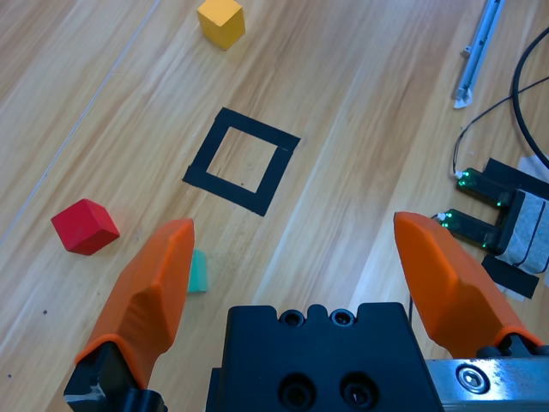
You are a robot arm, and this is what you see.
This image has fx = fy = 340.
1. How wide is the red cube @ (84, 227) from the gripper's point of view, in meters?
0.052 meters
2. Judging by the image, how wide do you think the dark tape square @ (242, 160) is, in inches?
4.0 inches
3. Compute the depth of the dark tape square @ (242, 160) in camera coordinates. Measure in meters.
0.387 meters
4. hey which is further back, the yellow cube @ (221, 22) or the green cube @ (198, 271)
the yellow cube
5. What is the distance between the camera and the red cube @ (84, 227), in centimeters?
33.3 centimeters
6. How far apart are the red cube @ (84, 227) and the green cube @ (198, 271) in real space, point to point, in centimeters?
12.1 centimeters
